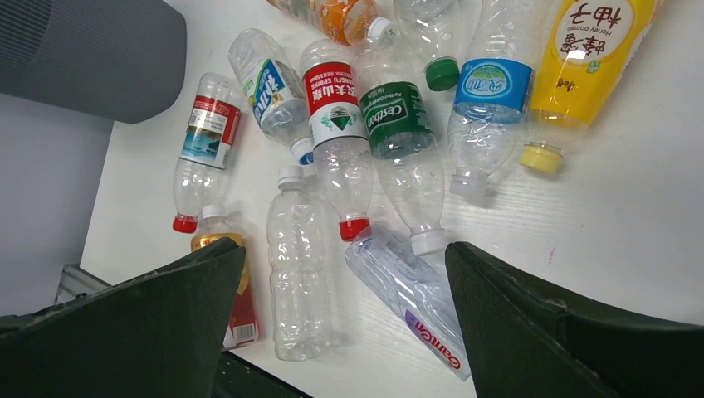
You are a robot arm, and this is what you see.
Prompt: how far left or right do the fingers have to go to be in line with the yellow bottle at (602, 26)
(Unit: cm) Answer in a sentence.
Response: The lateral move that lines the hand up with the yellow bottle at (602, 26) is 19cm right.

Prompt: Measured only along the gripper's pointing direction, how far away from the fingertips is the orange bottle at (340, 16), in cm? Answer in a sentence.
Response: In the gripper's forward direction, the gap from the tips to the orange bottle at (340, 16) measures 32cm.

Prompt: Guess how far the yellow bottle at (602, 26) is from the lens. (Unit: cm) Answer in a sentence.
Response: Looking through the camera, the yellow bottle at (602, 26) is about 26cm away.

